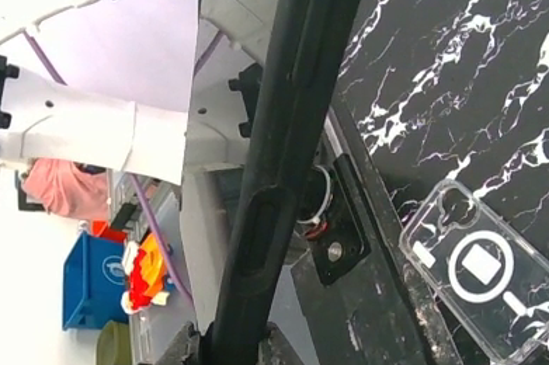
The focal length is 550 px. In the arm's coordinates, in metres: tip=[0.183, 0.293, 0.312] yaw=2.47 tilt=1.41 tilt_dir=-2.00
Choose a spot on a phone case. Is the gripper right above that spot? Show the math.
Phone case: at (507, 295)
Going straight down, the gripper lands: right of the image
Error right in the image: about -0.088 m
Error up in the image: about 0.096 m
Image right, in the arm's axes = (cos(yaw), sin(yaw)) = (cos(2.47), sin(2.47)) = (-0.783, 0.622)
Image up, in the arm's axes = (-sin(yaw), cos(yaw)) = (-0.622, -0.783)
Move = error right * image right + error up * image up = -0.088 * (-0.783, 0.622) + 0.096 * (-0.622, -0.783) = (0.009, -0.130) m
New position = tip + move = (0.183, 0.293) + (0.009, -0.130) = (0.192, 0.163) m
Length of the move = sqrt(0.009^2 + (-0.130)^2) = 0.130 m
Lined up (within 0.02 m)? 0.130 >= 0.02, so no
